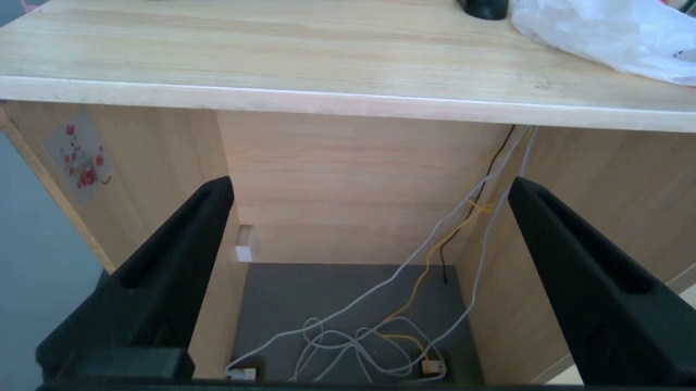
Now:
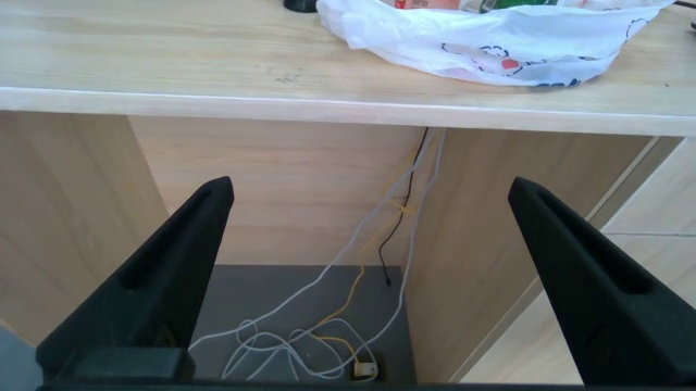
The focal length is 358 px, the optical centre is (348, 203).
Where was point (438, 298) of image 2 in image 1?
[519, 296]
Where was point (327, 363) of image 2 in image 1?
[395, 360]
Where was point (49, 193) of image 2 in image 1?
[173, 193]
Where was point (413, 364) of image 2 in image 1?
[479, 361]
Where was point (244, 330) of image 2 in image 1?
[312, 329]
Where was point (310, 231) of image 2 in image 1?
[374, 231]
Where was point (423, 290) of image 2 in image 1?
[495, 289]
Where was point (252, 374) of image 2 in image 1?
[325, 370]
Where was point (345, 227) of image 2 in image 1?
[409, 226]
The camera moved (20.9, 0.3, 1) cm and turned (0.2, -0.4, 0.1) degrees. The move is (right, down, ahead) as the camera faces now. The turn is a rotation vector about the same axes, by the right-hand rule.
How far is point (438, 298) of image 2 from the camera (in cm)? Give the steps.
In image 1: (519, 296)
Lens distortion: small
Corrected for the turn = (519, 296) rotated by (-0.2, 0.4, -0.1) degrees = (522, 297)
Shift in x = 522 − 438 = 84 px
Pixels from centre = 522 − 348 = 174 px
Depth = (focal length × move right − pixels from centre × move ahead) / shift = (358 × 20.9 − 174 × 1) / 84 = (7482.2 − 174) / 84 = 7308.2 / 84 = 87.0 cm
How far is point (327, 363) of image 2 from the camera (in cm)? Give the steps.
In image 1: (395, 360)
Lens distortion: small
Corrected for the turn = (395, 360) rotated by (-0.2, 0.4, -0.1) degrees = (398, 362)
Shift in x = 398 − 327 = 71 px
Pixels from centre = 398 − 348 = 50 px
Depth = (focal length × move right − pixels from centre × move ahead) / shift = (358 × 20.9 − 50 × 1) / 71 = (7482.2 − 50) / 71 = 7432.2 / 71 = 104.7 cm
